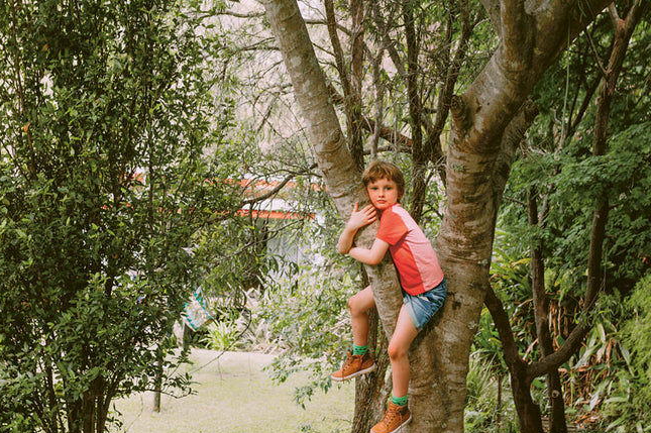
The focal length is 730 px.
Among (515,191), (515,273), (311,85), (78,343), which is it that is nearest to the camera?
(311,85)

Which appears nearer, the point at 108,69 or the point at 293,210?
the point at 108,69

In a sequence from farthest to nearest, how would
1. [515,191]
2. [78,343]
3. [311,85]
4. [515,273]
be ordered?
1. [515,273]
2. [515,191]
3. [78,343]
4. [311,85]

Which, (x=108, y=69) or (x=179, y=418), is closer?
(x=108, y=69)

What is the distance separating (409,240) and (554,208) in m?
4.20

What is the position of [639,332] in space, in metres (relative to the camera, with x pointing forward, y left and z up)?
(7.96, -3.43, -1.27)

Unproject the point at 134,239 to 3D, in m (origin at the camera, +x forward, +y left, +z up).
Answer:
(5.55, 1.43, -0.17)

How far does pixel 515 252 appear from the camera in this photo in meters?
8.79

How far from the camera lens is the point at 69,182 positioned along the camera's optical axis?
17.3ft

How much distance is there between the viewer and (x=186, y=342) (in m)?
5.58

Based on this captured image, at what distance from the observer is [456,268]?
415cm

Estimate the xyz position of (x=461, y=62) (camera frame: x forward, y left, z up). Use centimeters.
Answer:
(663, -124, 141)

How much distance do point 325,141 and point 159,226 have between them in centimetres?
214

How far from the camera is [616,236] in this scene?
26.1ft

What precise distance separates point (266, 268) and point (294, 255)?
2362mm

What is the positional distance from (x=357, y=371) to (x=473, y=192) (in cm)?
130

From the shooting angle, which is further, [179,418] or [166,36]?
[179,418]

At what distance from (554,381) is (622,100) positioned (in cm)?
309

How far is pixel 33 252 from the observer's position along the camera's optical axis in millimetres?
5132

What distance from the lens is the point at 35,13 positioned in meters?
5.45

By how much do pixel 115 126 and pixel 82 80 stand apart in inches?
17.7

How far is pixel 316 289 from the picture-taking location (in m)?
8.40

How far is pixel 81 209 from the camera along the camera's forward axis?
17.8 ft
